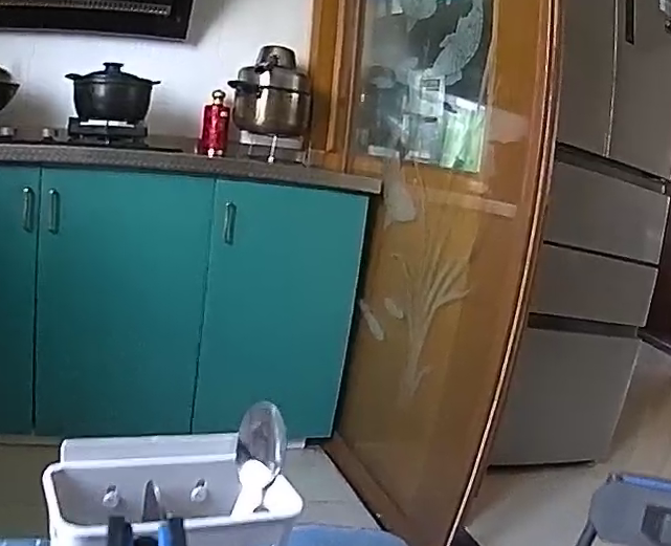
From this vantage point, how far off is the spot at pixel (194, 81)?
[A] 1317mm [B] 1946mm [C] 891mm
B
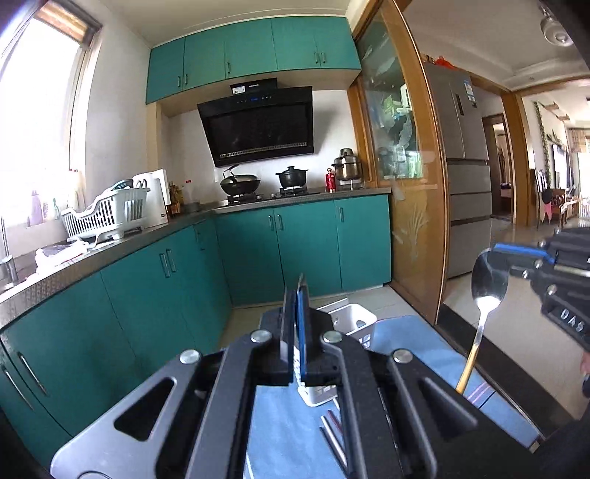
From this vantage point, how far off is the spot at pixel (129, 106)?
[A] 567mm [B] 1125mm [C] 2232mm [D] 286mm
B
